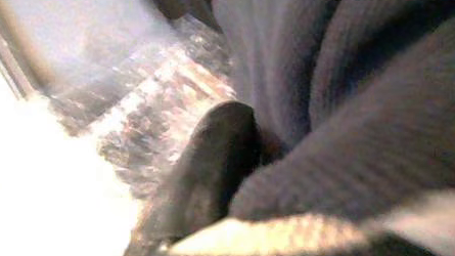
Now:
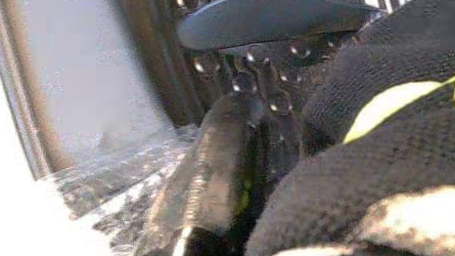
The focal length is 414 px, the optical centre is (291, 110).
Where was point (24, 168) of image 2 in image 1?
[3, 88]
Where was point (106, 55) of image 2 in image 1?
out of view
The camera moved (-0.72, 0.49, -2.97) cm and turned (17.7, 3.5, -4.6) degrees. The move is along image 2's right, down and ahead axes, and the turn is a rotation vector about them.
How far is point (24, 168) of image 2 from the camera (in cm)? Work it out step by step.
Same point in image 1: (3, 88)
Lens distortion: small
With the camera's turn undone = (3, 88) rotated by (-17.7, -3.5, 4.6) degrees = (-46, 194)
Disparity in x = -46 − 24 = -70 px
Pixels from centre = -46 − 291 = -337 px
Depth = (focal length × move right − pixels from centre × move ahead) / disparity = (414 × (-0.72) − (-337) × (-2.97)) / (-70) = (-298.08 − 1000.89) / (-70) = -1298.97 / (-70) = 18.6 cm
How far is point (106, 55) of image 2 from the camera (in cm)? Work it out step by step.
Same point in image 1: out of view, so can't triangulate
Estimated depth ≈ 23.3 cm
